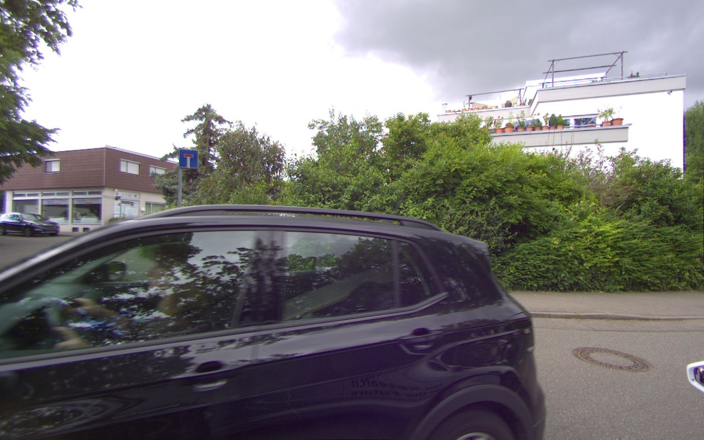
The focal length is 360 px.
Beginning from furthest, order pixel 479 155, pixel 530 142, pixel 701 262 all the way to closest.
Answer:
pixel 530 142 → pixel 701 262 → pixel 479 155

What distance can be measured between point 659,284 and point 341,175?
846 cm

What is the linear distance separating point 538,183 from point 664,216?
3.16 meters

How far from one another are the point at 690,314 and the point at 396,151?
7191mm

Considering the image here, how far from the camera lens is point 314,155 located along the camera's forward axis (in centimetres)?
1123

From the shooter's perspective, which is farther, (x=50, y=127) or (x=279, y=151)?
(x=50, y=127)

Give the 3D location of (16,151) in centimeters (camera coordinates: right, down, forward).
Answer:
(-1997, -402, 2134)

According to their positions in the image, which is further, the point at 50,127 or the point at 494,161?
the point at 50,127

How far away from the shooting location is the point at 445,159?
8.56 metres

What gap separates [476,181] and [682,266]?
6046 mm

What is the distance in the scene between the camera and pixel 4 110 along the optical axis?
21.1 meters

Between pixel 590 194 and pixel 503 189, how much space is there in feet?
11.4

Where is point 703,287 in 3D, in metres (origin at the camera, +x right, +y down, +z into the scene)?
(9.10, 1.62, 9.41)

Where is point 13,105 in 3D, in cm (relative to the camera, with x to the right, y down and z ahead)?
(-1951, -645, 2064)

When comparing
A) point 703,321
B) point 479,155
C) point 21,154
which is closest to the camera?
point 703,321

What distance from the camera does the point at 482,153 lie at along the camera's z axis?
877 cm

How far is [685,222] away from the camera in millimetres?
9223

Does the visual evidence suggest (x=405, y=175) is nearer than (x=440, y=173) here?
No

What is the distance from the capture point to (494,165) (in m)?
8.65

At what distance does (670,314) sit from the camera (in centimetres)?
652

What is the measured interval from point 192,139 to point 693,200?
2232 centimetres

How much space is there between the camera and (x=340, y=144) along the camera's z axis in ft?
36.8

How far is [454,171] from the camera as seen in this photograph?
8928mm
